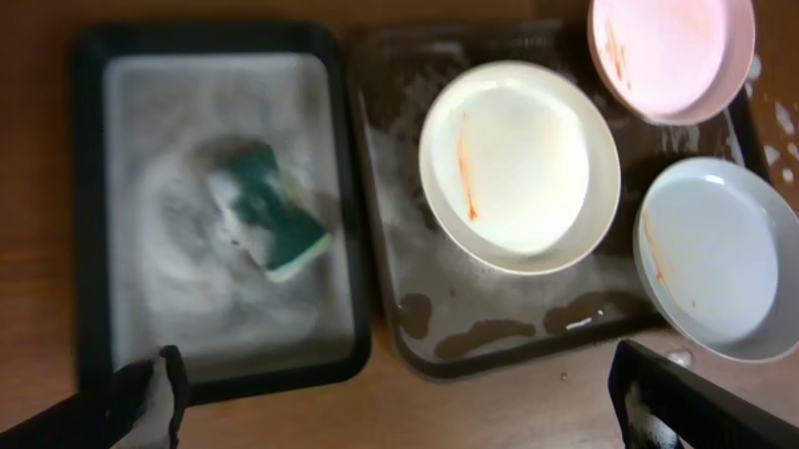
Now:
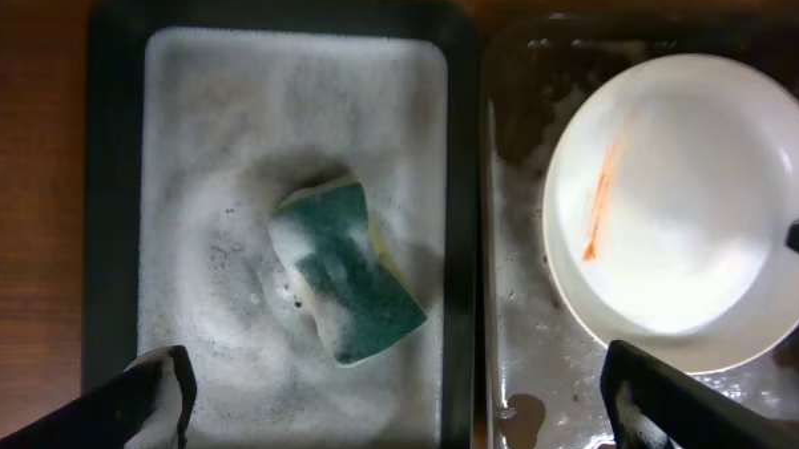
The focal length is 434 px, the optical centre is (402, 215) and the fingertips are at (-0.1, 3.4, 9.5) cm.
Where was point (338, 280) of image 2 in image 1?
[260, 211]
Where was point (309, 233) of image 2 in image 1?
[236, 179]
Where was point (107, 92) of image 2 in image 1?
[81, 100]
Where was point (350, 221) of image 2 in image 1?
[265, 169]
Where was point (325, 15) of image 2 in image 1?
[235, 40]
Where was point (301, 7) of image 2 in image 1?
[218, 35]
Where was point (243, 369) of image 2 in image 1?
[196, 297]
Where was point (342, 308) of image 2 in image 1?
[265, 231]
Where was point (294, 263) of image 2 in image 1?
[228, 204]
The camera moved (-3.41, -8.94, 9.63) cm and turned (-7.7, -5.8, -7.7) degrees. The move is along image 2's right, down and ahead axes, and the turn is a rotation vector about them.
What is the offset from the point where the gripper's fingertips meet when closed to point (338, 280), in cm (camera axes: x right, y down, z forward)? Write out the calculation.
Same point in image 1: (260, 211)
Lens distortion: small
Corrected for the turn = (260, 211) rotated by (7.7, 5.8, 7.7) degrees = (311, 137)
Parallax in y = 137 - 280 = -143 px
Pixels from centre = 137 - 215 = -78 px
Depth = (focal length * move down - pixels from centre * move ahead) / parallax = (434 * (-8.94) - (-78) * 9.63) / (-143) = (-3879.96 - (-751.14)) / (-143) = -3128.82 / (-143) = 21.9 cm
Right of the camera = (x - centre x) * depth / focal length = (338 - 402) * 21.9 / 434 = -3.2 cm
Down from the camera = (y - centre y) * depth / focal length = (280 - 215) * 21.9 / 434 = 3.3 cm
Offset = (right, down, depth) - fingertips = (-3.2, 3.3, 21.9) - (-0.1, 3.4, 9.5) = (-3.1, -0.1, 12.4) cm
Between the fingers? no
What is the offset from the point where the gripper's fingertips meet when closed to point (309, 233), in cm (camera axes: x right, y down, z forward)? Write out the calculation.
Same point in image 1: (236, 179)
Lens distortion: small
Corrected for the turn = (236, 179) rotated by (7.7, 5.8, 7.7) degrees = (291, 102)
Parallax in y = 102 - 233 = -131 px
Pixels from centre = 102 - 215 = -113 px
Depth = (focal length * move down - pixels from centre * move ahead) / parallax = (434 * (-8.94) - (-113) * 9.63) / (-131) = (-3879.96 - (-1088.19)) / (-131) = -2791.77 / (-131) = 21.3 cm
Right of the camera = (x - centre x) * depth / focal length = (309 - 402) * 21.3 / 434 = -4.6 cm
Down from the camera = (y - centre y) * depth / focal length = (233 - 215) * 21.3 / 434 = 0.9 cm
Offset = (right, down, depth) - fingertips = (-4.6, 0.9, 21.3) - (-0.1, 3.4, 9.5) = (-4.5, -2.5, 11.8) cm
Between the fingers? no
